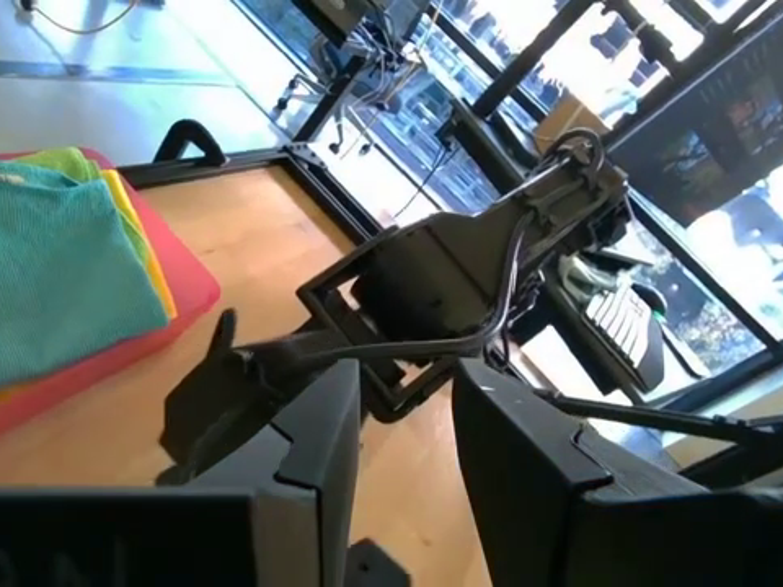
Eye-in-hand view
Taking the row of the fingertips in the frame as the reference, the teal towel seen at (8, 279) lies above it.
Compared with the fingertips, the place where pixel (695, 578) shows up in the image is lower.
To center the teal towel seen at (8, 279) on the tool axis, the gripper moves 23.0 cm left and 4.6 cm down.
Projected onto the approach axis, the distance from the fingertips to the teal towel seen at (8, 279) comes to 21.8 cm.
